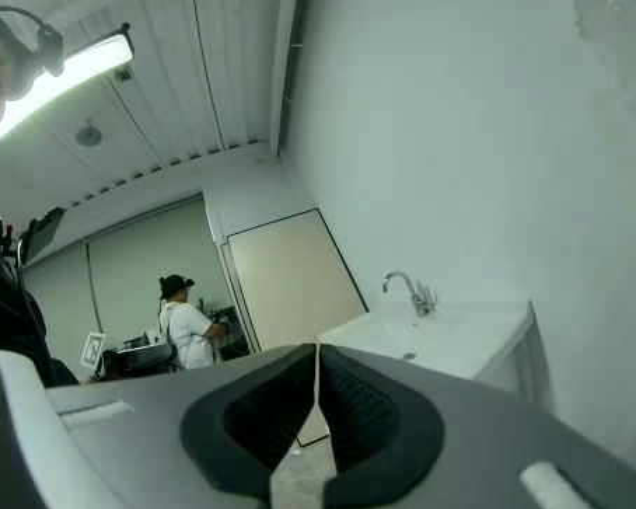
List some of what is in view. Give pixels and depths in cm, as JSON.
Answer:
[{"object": "sink", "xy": [444, 337], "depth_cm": 66.5}]

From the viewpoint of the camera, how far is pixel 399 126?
74.9 cm

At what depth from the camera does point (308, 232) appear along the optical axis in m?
1.87

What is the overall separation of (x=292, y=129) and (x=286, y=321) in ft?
5.75

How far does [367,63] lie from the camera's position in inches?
28.64

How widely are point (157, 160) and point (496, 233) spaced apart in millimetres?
2801

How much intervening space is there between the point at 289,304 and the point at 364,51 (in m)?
1.66

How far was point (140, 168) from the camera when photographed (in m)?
1.84

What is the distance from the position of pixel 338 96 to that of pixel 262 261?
1.32m

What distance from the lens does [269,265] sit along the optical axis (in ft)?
5.69

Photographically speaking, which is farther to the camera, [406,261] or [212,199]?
[212,199]

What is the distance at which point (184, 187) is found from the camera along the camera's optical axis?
2.15 meters

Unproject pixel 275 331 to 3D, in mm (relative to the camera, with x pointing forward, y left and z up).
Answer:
(1566, 325, -589)

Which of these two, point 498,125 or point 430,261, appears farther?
point 430,261

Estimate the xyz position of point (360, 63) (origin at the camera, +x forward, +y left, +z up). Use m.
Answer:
(0.763, -0.197, 0.876)

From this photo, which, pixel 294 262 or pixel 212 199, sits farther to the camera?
pixel 212 199

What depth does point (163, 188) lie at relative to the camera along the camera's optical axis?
2.09 meters

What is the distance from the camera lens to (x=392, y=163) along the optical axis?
2.861 ft
